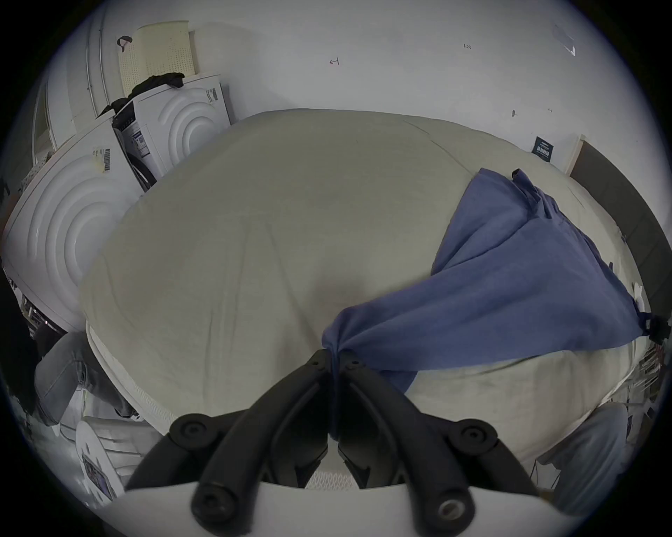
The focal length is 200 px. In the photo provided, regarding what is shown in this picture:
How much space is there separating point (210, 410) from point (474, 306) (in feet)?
0.826

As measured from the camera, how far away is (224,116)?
2.440ft

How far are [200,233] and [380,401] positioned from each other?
0.989ft

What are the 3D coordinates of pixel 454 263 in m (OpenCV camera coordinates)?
(0.121, -0.007, 0.181)

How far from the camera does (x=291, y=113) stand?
2.276 feet

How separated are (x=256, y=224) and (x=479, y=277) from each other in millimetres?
271

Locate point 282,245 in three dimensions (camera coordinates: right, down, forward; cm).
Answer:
(-6.1, -2.8, 22.1)

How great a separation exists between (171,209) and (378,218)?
1.297 feet

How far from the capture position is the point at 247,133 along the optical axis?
53.8 cm

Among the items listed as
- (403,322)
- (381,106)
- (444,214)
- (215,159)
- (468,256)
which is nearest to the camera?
(403,322)

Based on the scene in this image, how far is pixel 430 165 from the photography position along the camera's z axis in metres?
0.328

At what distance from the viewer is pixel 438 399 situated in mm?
121

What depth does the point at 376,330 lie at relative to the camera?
0.452 ft

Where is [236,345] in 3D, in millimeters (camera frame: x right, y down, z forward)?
(-90, 69, 156)

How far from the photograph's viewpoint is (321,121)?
556 mm

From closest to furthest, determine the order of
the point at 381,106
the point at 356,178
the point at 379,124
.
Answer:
the point at 356,178
the point at 379,124
the point at 381,106

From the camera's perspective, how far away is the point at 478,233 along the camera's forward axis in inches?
7.86

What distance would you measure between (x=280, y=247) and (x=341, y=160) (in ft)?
0.761

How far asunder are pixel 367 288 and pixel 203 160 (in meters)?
0.582

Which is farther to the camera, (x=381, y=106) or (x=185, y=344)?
(x=381, y=106)

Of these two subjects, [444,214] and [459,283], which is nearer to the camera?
[459,283]

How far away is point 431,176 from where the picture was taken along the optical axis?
304 mm

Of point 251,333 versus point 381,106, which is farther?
point 381,106
